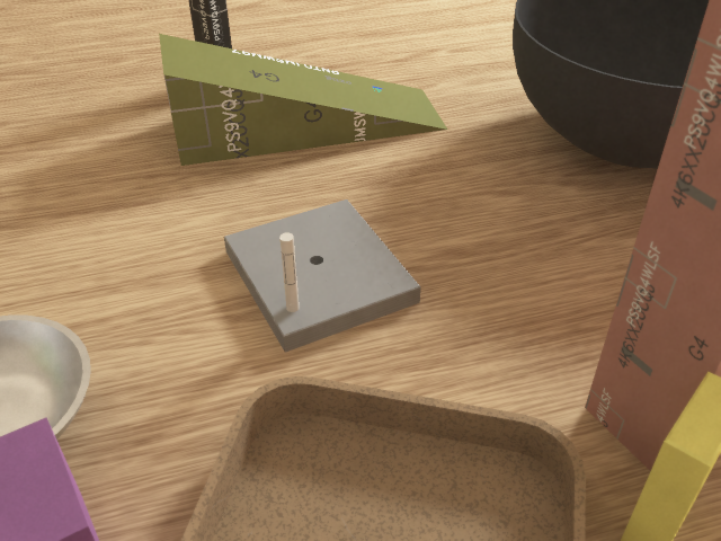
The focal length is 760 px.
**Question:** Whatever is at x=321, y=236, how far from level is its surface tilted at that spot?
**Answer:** 0 degrees.

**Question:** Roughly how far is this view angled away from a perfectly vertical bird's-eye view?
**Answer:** 48 degrees.

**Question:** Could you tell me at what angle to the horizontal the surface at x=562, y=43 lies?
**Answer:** 57 degrees.

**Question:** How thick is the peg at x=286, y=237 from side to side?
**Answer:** 0.5 cm.

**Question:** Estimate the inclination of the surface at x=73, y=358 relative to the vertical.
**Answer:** 30 degrees.

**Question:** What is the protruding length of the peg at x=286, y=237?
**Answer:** 4.0 cm.

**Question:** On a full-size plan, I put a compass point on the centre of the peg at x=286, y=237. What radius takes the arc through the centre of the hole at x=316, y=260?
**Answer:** 3.3 cm.

